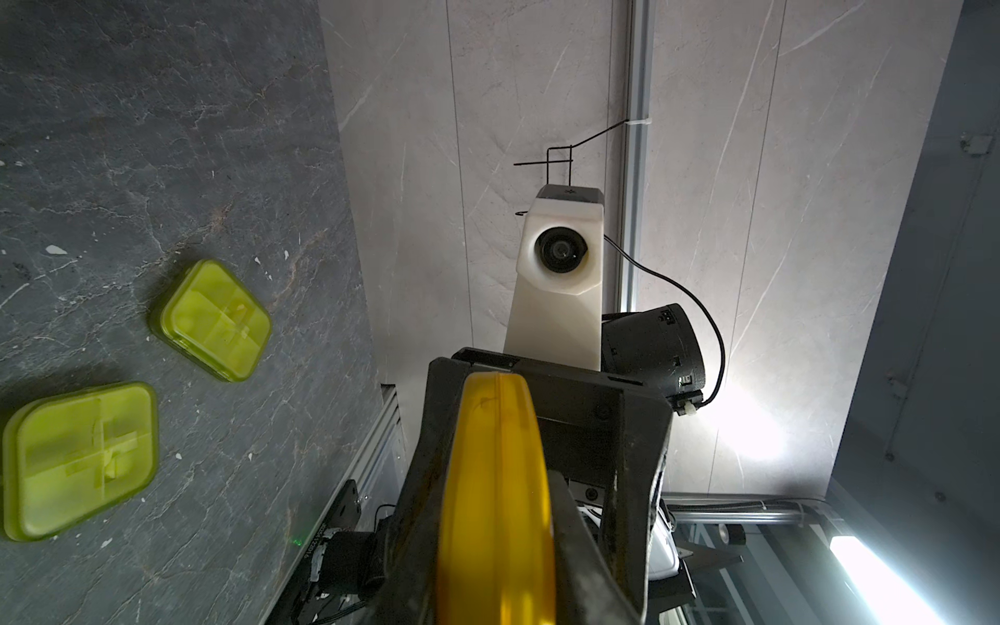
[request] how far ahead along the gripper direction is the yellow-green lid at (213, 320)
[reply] Around 18.9 cm forward.
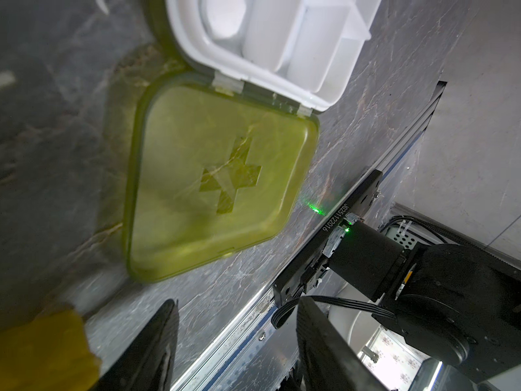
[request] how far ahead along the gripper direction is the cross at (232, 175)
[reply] Around 3.1 cm forward.
